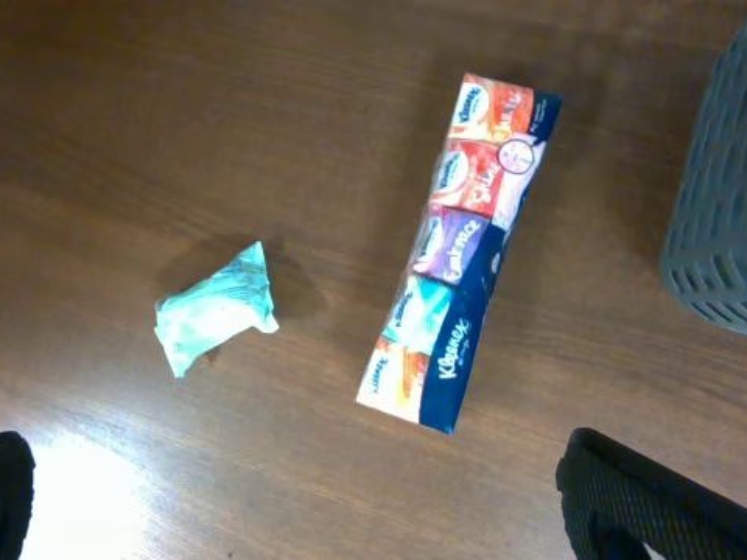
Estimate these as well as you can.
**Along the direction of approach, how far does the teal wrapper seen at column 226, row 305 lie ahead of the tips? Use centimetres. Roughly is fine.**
Around 30 centimetres

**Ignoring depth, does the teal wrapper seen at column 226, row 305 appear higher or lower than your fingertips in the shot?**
Higher

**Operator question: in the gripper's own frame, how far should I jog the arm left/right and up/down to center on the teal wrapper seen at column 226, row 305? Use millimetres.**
Left by 74 millimetres, then down by 132 millimetres

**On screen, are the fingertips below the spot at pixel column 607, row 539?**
No

